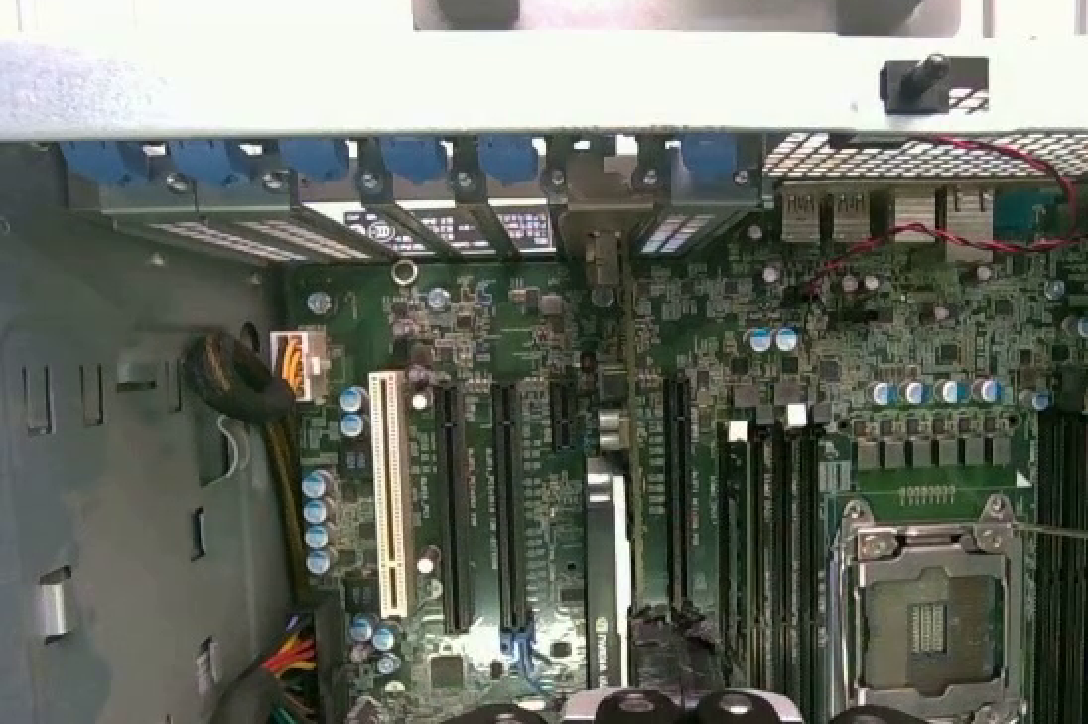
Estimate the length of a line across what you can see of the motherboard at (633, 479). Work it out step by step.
True size ≈ 27.4 cm
Edge pixels: (304, 475), (1044, 484)
Apparent size = √((1044 - 304)² + (484 - 475)²) = 740 px
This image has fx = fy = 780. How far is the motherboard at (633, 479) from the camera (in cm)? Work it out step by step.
Distance from the camera = focal length × true size / apparent size = 780 × 27.4 / 740 = 28.9 cm
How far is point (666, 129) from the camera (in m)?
0.133
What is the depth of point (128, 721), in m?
0.184
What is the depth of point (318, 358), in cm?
26.5
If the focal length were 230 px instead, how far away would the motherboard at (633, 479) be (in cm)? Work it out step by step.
Distance from the camera = focal length × true size / apparent size = 230 × 27.4 / 740 = 8.5 cm
